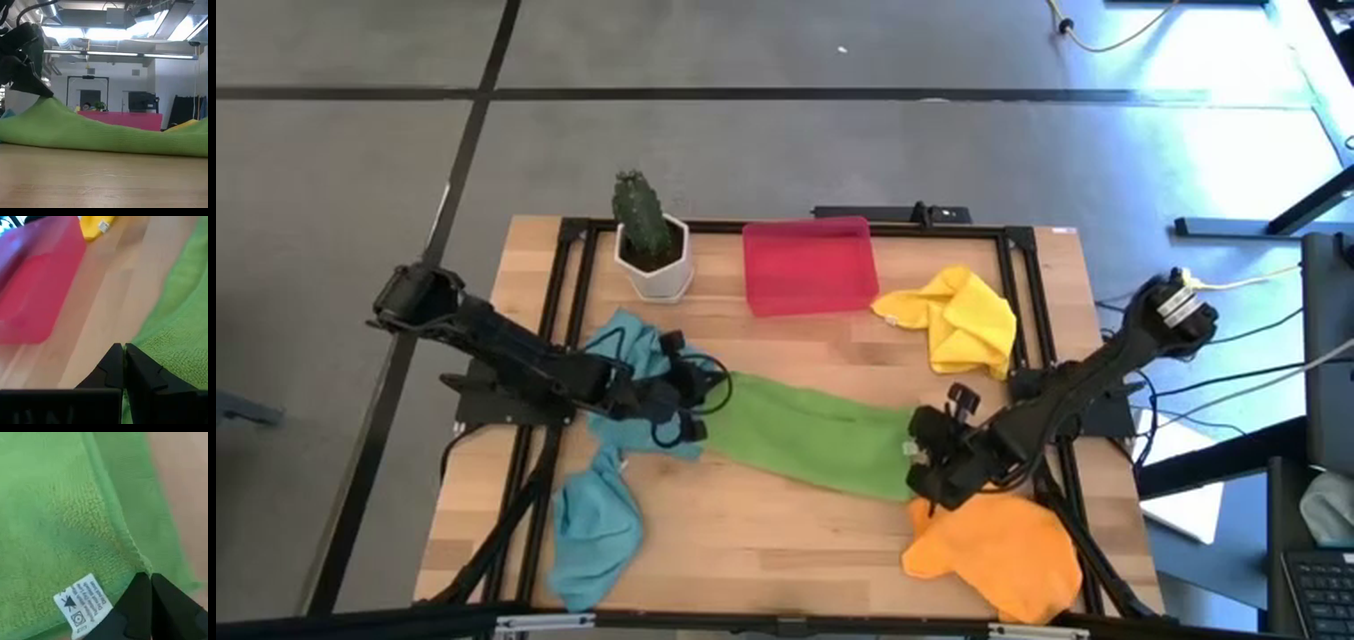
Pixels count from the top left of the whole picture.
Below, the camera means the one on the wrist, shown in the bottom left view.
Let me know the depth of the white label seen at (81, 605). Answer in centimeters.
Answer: Approximately 15.2 cm.
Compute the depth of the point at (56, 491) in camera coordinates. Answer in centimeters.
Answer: Approximately 16.5 cm.
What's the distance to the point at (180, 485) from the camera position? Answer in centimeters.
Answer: Approximately 18.0 cm.
